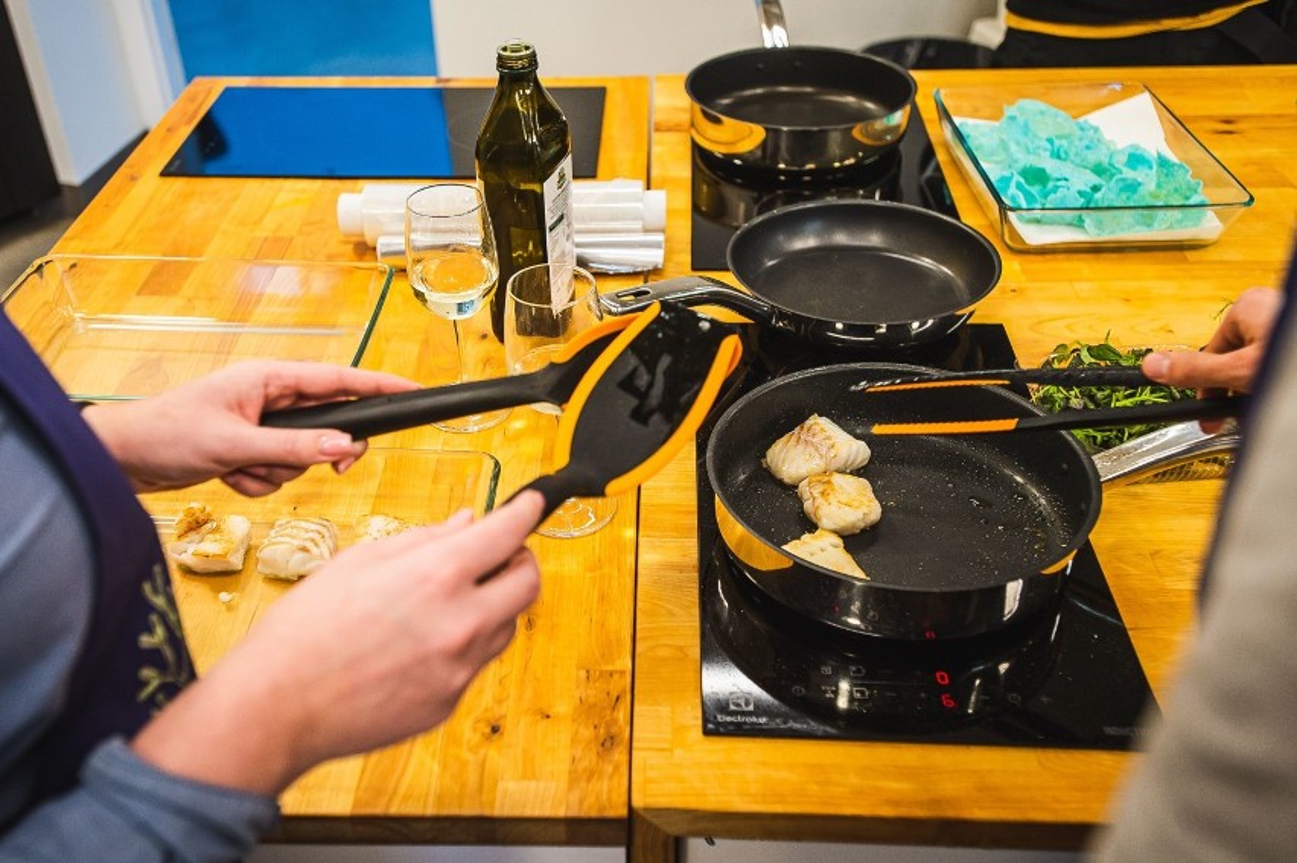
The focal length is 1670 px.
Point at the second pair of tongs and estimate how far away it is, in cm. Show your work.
Pixel: (1058, 417)
Endpoints: (854, 390), (1244, 402)
Apparent span = sqrt((1244 - 854)^2 + (402 - 390)^2) = 390 px
Physical span: about 28.0 cm
Distance = focal length * physical span / apparent span = 1670 * 28.0 / 390 = 119.9 cm
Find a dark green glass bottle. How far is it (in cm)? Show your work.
Pixel: (524, 171)
Endpoints: (503, 335), (521, 43)
Apparent span = sqrt((521 - 503)^2 + (335 - 43)^2) = 293 px
Physical span: about 24.2 cm
Distance = focal length * physical span / apparent span = 1670 * 24.2 / 293 = 137.9 cm
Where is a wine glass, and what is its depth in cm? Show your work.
Pixel: (535, 346)
Endpoints: (541, 264), (577, 534)
Apparent span = sqrt((577 - 541)^2 + (534 - 264)^2) = 272 px
Physical span: about 22.3 cm
Distance = focal length * physical span / apparent span = 1670 * 22.3 / 272 = 136.9 cm
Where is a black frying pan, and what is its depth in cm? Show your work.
Pixel: (845, 274)
Endpoints: (602, 299), (997, 268)
Apparent span = sqrt((997 - 602)^2 + (299 - 268)^2) = 396 px
Physical span: about 36.6 cm
Distance = focal length * physical span / apparent span = 1670 * 36.6 / 396 = 154.3 cm
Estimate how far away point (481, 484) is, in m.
1.242
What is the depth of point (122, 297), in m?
1.499
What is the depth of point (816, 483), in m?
1.245
